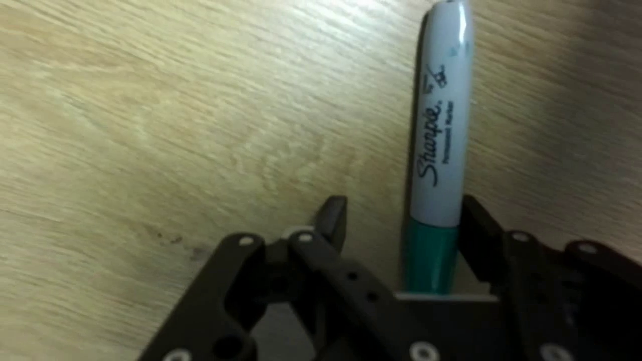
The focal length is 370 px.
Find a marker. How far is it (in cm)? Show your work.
Position in the image: (447, 46)
Opposite edges: (415, 144), (465, 147)
Size in pixels = √((465 − 415)² + (147 − 144)²) = 50 px
True size ≈ 2.0 cm
Distance from the camera = focal length × true size ÷ size in pixels = 370 × 2.0 ÷ 50 = 14.8 cm
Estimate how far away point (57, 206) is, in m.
0.16
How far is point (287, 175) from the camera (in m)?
0.17
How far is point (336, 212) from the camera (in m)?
0.15
